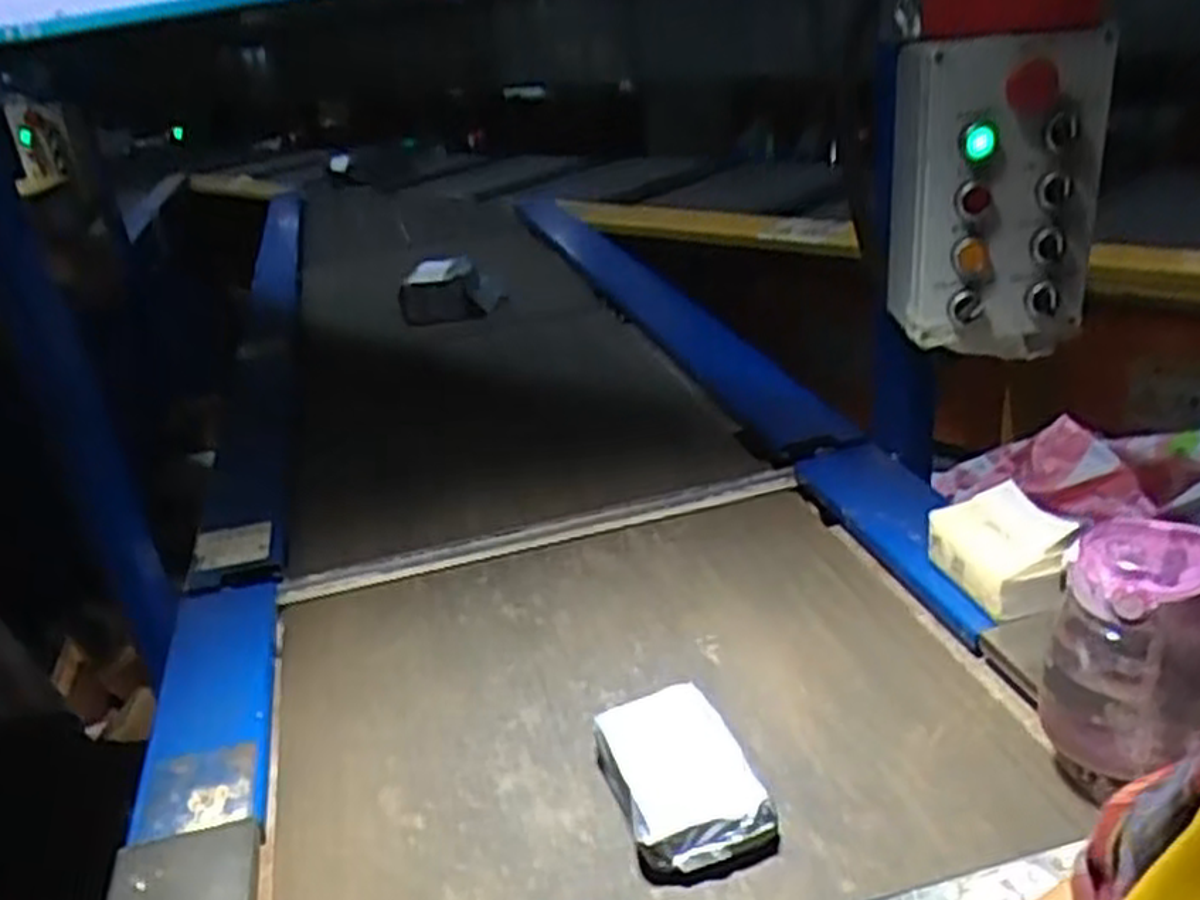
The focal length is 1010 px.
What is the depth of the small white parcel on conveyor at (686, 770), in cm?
79.1
